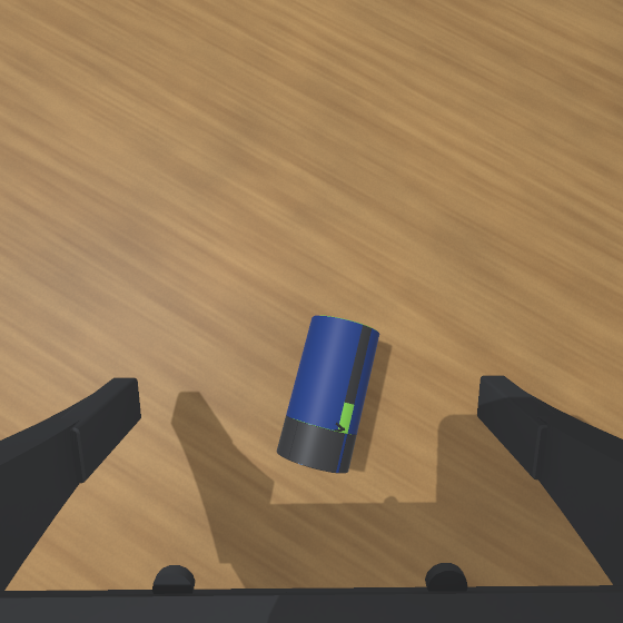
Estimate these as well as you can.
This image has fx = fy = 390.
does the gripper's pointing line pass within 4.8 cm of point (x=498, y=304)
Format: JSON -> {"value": false}
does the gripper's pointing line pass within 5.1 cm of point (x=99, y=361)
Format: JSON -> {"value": false}
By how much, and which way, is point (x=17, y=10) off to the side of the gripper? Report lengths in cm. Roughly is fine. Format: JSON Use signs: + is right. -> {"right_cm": -14}
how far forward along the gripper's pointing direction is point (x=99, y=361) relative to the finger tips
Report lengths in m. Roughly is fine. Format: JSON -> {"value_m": 0.03}
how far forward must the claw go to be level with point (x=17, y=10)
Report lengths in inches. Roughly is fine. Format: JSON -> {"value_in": 4}
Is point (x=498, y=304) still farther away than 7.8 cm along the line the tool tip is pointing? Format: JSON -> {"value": false}
